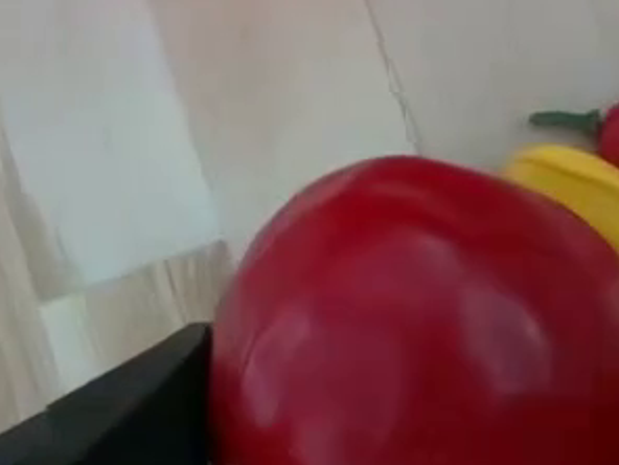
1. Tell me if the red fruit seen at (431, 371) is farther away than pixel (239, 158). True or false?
False.
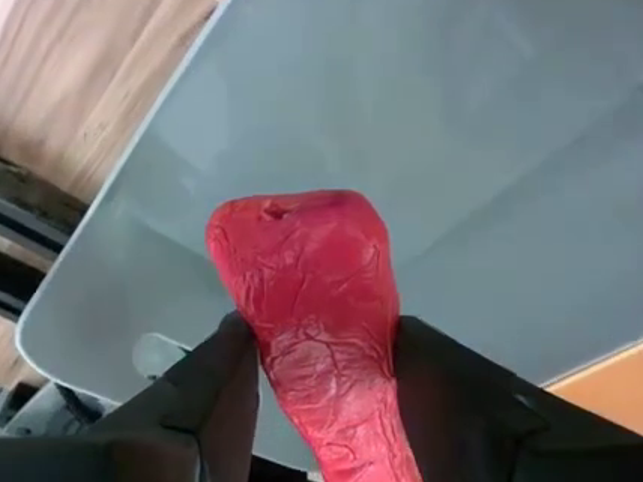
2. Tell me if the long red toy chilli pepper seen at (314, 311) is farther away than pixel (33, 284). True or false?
False.
